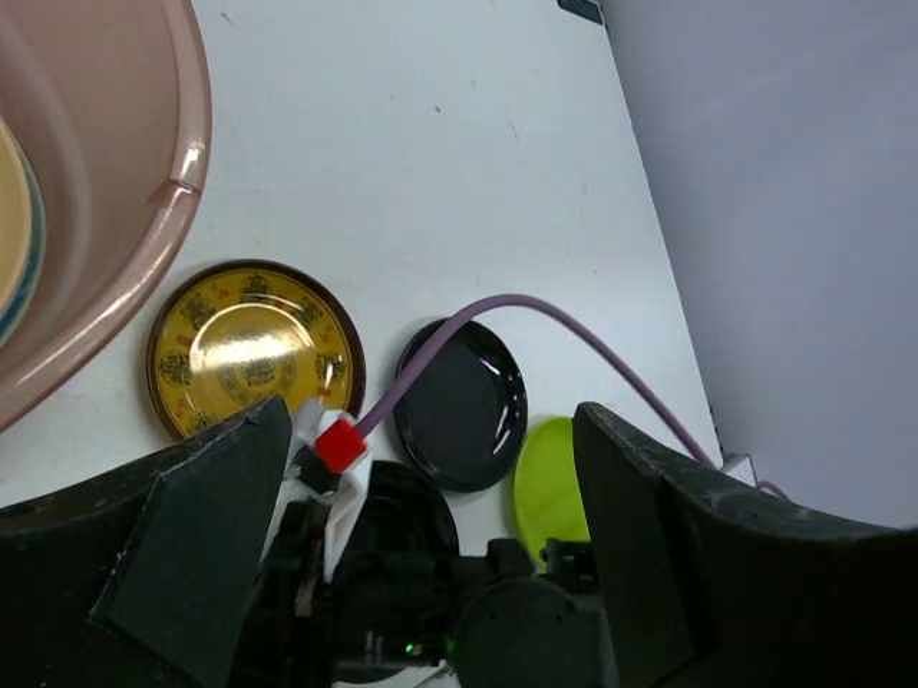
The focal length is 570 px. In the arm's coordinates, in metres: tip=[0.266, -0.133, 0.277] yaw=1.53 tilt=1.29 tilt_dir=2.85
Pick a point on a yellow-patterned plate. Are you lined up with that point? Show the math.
Yellow-patterned plate: at (250, 330)
Spot straight below the gripper: (161, 474)
Offset right in the picture: about 0.041 m
Offset up in the picture: about 0.100 m
Picture right, in the arm's axes = (cos(yaw), sin(yaw)) = (cos(1.53), sin(1.53)) = (0.041, 0.999)
Picture up, in the arm's axes = (-sin(yaw), cos(yaw)) = (-0.999, 0.041)
Move = offset right * picture right + offset up * picture up = 0.041 * (0.041, 0.999) + 0.100 * (-0.999, 0.041) = (-0.098, 0.045) m
New position = tip + move = (0.266, -0.133) + (-0.098, 0.045) = (0.168, -0.088) m
Distance to move = sqrt((-0.098)^2 + 0.045^2) = 0.108 m
Lined up (within 0.02 m)? 0.108 >= 0.02, so no
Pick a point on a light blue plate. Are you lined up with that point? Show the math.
Light blue plate: at (30, 278)
Spot straight below the gripper: (161, 474)
Offset right in the picture: about -0.087 m
Offset up in the picture: about 0.087 m
Picture right, in the arm's axes = (cos(yaw), sin(yaw)) = (cos(1.53), sin(1.53)) = (0.041, 0.999)
Picture up, in the arm's axes = (-sin(yaw), cos(yaw)) = (-0.999, 0.041)
Move = offset right * picture right + offset up * picture up = -0.087 * (0.041, 0.999) + 0.087 * (-0.999, 0.041) = (-0.090, -0.083) m
New position = tip + move = (0.266, -0.133) + (-0.090, -0.083) = (0.176, -0.216) m
Distance to move = sqrt((-0.090)^2 + (-0.083)^2) = 0.122 m
Lined up (within 0.02 m)? 0.122 >= 0.02, so no
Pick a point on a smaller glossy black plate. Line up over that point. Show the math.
Smaller glossy black plate: at (464, 414)
Spot straight below the gripper: (161, 474)
Offset right in the picture: about 0.237 m
Offset up in the picture: about 0.066 m
Picture right, in the arm's axes = (cos(yaw), sin(yaw)) = (cos(1.53), sin(1.53)) = (0.041, 0.999)
Picture up, in the arm's axes = (-sin(yaw), cos(yaw)) = (-0.999, 0.041)
Move = offset right * picture right + offset up * picture up = 0.237 * (0.041, 0.999) + 0.066 * (-0.999, 0.041) = (-0.056, 0.239) m
New position = tip + move = (0.266, -0.133) + (-0.056, 0.239) = (0.210, 0.106) m
Distance to move = sqrt((-0.056)^2 + 0.239^2) = 0.245 m
Lined up before the move (within 0.02 m)? 0.245 >= 0.02, so no
